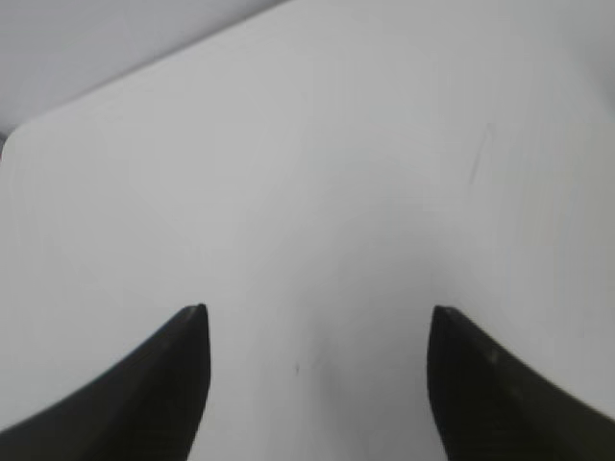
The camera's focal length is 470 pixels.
Judging by eye, the spot at (101, 405) is 0.075 meters from the camera.
Judging by eye, the spot at (552, 251) is 0.212 meters from the camera.
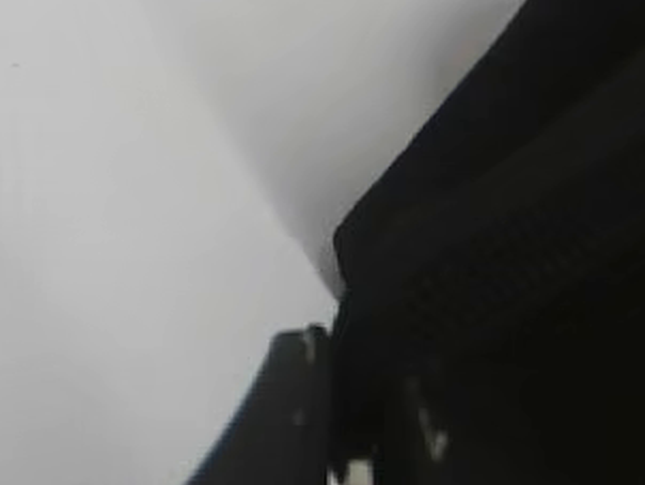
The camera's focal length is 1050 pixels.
Judging by eye, the spot at (248, 223) is 0.254 meters from the camera.
Judging by eye, the spot at (426, 432) is 0.095 meters from the camera.
